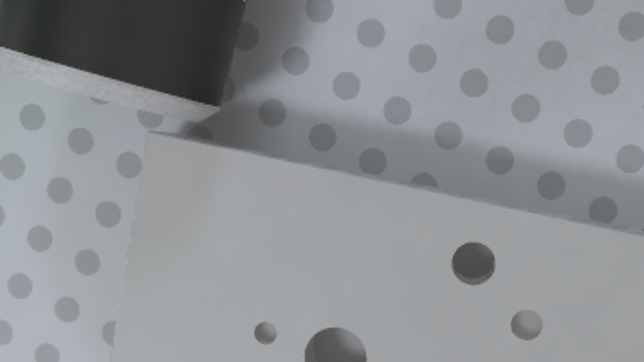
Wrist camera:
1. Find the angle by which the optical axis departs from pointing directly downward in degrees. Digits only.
10
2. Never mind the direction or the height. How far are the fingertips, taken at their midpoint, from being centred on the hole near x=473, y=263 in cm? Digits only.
3.1
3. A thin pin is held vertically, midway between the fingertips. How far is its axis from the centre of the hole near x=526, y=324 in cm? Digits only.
3.6
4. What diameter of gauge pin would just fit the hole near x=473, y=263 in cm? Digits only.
1.1
